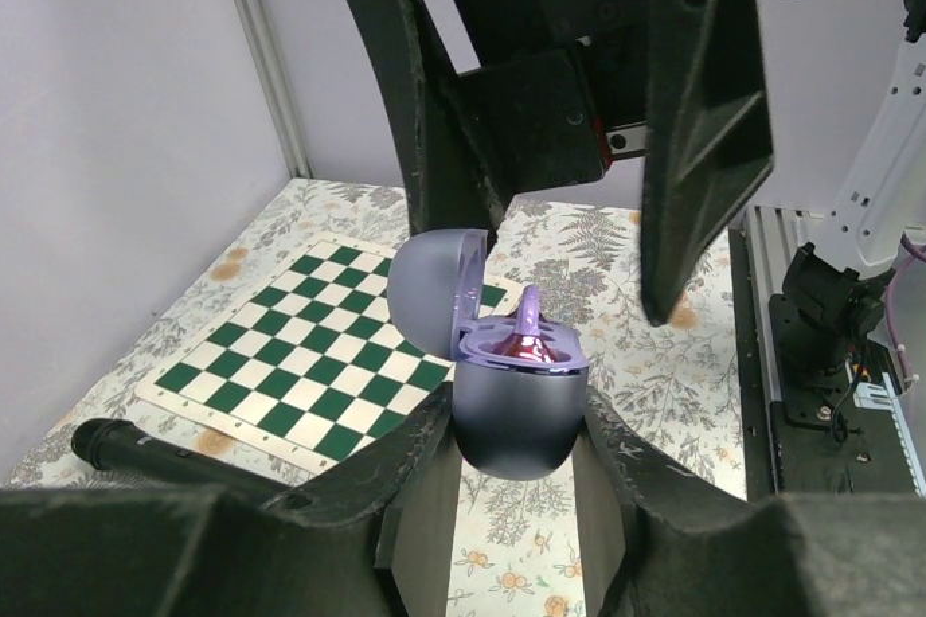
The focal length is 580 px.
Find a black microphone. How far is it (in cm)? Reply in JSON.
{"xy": [112, 445], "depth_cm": 53.4}
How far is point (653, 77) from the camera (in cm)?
14.2
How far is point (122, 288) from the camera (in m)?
0.671
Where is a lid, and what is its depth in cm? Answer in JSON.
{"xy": [436, 274], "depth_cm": 10.8}
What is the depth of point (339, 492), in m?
0.077
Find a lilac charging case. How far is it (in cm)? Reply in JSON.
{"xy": [519, 358], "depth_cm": 10.8}
